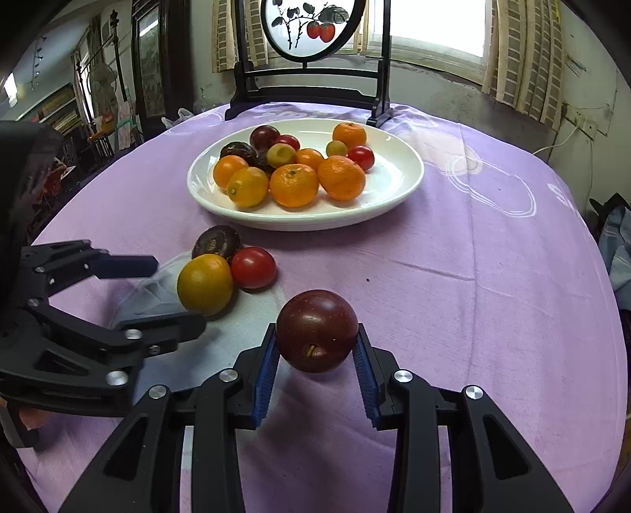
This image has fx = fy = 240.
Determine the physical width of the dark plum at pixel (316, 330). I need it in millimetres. The dark plum at pixel (316, 330): about 35 mm.
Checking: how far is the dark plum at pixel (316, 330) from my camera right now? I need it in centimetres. About 9.6 cm from the camera.
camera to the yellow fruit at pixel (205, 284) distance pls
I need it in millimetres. Maybe 134 mm.
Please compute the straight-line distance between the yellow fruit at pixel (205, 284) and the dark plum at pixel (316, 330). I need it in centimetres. Around 7.8 cm, point to point.
